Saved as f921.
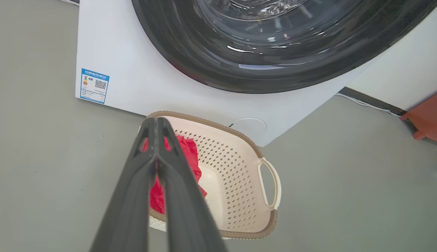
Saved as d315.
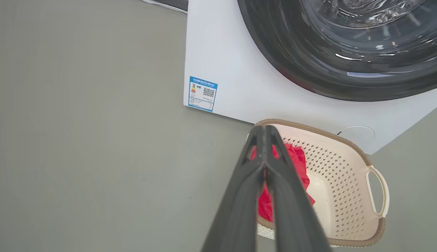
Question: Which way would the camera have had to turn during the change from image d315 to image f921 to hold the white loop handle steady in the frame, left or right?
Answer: left

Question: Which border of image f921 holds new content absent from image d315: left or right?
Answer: right

